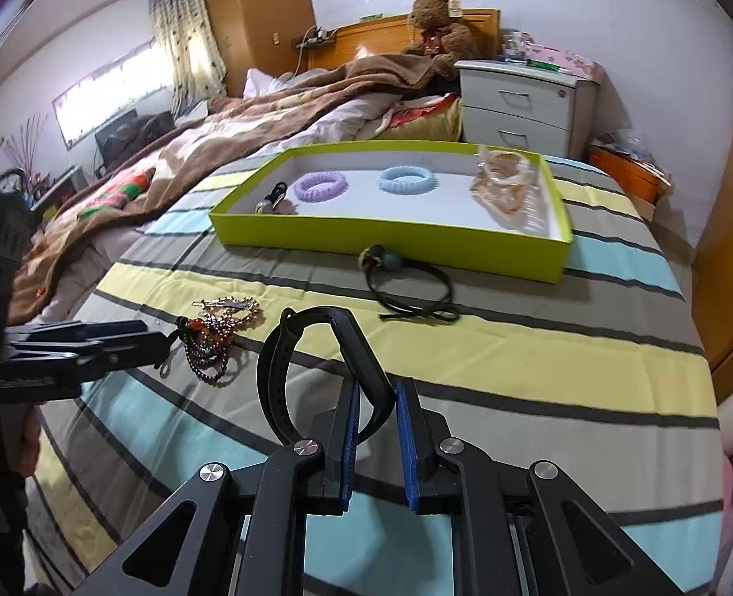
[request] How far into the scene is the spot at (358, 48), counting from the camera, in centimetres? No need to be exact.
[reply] Depth: 142 cm.
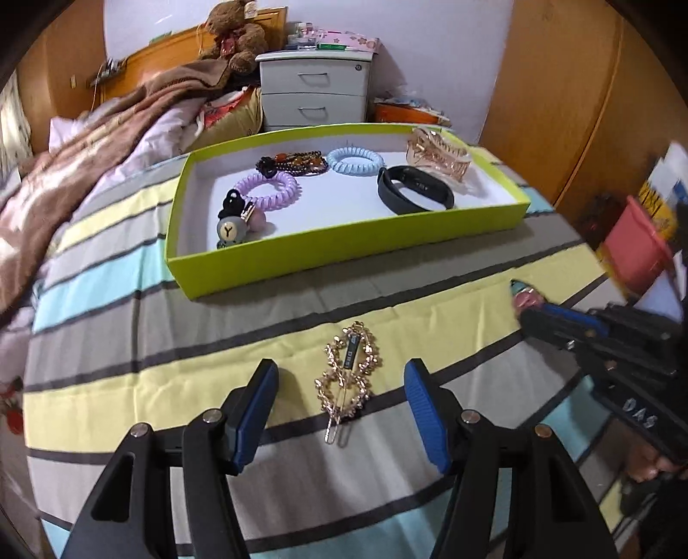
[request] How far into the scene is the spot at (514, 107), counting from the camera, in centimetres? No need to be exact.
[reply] Depth: 69 cm.
